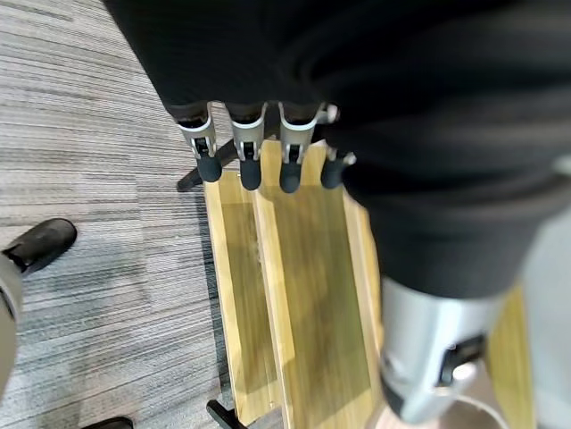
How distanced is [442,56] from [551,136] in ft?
0.062

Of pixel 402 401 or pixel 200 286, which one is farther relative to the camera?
pixel 200 286

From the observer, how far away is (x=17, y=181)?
18.70 inches

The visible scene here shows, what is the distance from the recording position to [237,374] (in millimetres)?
591

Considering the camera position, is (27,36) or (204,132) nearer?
(204,132)

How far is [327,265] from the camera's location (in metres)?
0.508

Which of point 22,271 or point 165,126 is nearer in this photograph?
point 22,271

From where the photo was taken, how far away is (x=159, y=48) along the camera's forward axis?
0.061 metres

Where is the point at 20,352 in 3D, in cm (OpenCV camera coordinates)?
(-45.4, 20.3, 46.0)

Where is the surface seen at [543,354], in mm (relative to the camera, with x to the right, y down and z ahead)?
(340, 166, 371)

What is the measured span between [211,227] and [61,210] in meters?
0.267

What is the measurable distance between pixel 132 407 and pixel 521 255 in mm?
705

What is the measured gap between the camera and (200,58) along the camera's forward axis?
6.3 cm

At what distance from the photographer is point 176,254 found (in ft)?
2.047

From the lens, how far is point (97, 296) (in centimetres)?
53.2

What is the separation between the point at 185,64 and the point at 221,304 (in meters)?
0.578

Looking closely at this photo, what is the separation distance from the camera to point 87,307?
52.1cm

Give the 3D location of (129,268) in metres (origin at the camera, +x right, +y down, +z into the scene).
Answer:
(-0.329, 0.075, 0.567)

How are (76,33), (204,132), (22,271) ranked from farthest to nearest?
(76,33) > (22,271) > (204,132)

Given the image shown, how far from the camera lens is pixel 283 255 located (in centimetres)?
45.7

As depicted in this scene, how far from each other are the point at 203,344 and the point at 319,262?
1.187 ft

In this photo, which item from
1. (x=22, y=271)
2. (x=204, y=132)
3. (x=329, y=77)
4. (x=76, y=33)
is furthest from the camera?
(x=76, y=33)
